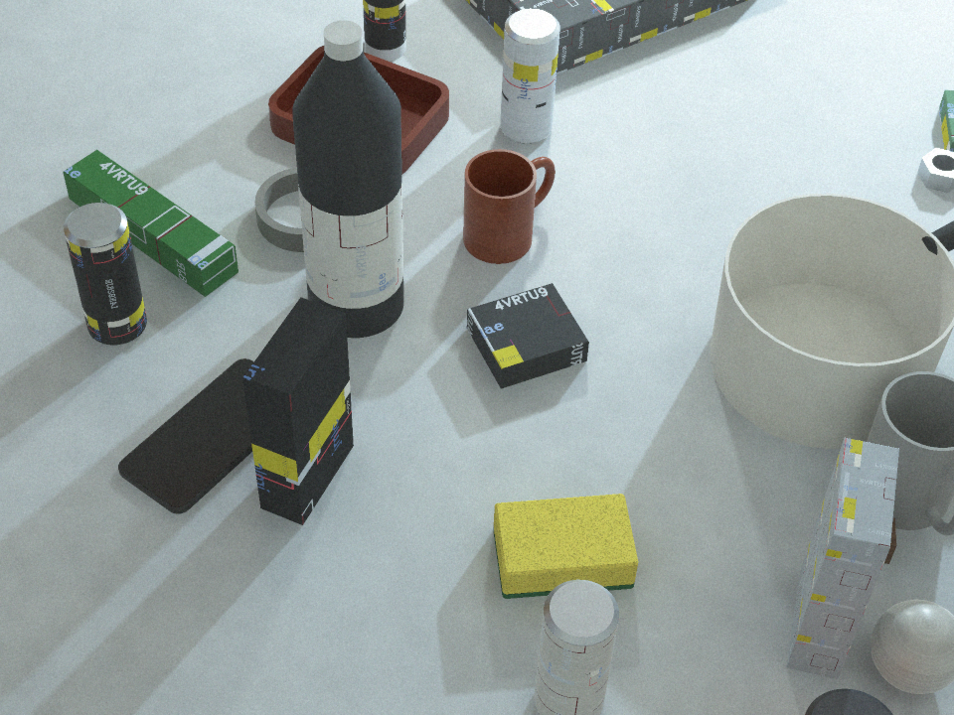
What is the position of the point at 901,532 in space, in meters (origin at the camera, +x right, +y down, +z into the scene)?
(0.352, 0.145, 1.324)

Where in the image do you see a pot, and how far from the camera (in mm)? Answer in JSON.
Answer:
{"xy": [828, 308], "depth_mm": 1479}

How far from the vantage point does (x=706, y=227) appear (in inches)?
60.96

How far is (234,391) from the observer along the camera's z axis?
1.393 m

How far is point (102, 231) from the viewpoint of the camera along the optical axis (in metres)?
1.339

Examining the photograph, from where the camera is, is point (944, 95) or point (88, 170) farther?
point (944, 95)

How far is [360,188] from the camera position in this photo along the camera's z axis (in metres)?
1.306

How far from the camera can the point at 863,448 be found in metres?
1.147

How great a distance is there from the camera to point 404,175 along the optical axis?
1.586 meters

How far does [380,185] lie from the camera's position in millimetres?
1314

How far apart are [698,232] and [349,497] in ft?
1.476

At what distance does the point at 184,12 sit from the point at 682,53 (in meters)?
0.542

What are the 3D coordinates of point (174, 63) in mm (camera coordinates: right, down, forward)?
(-319, -311, 1688)

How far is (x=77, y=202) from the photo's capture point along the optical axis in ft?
5.064

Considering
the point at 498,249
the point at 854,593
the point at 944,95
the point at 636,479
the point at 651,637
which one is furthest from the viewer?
the point at 944,95

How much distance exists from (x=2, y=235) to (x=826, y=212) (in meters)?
0.768

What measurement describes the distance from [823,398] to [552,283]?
0.901ft

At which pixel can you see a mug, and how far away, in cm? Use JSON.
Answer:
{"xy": [502, 217], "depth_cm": 146.4}

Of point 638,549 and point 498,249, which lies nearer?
point 638,549
